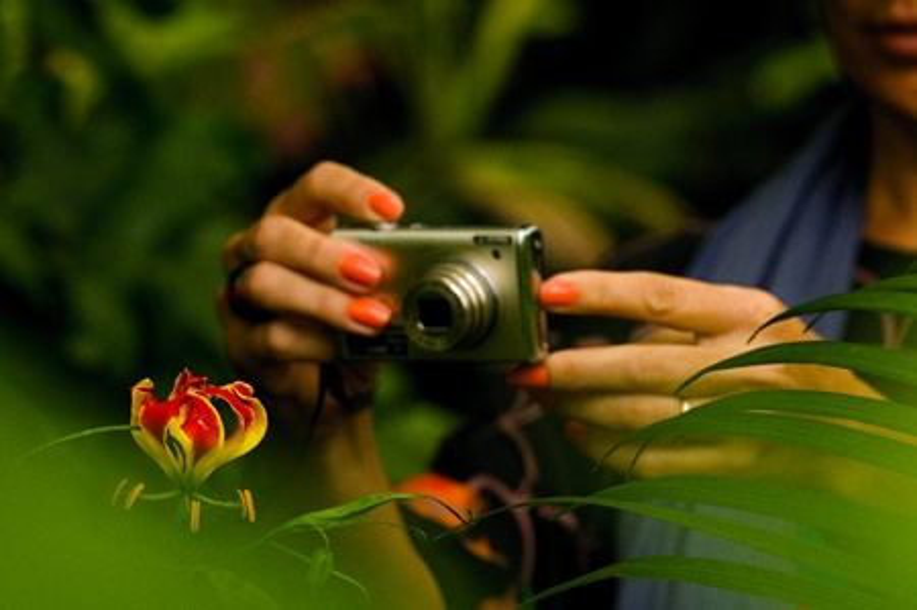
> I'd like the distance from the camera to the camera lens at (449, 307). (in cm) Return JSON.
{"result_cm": 103.7}
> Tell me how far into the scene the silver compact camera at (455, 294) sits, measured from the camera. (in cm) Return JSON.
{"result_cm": 102.9}
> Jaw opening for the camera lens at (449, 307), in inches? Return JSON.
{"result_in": 1.5}
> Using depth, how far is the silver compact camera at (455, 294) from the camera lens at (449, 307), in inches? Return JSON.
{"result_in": 0.4}
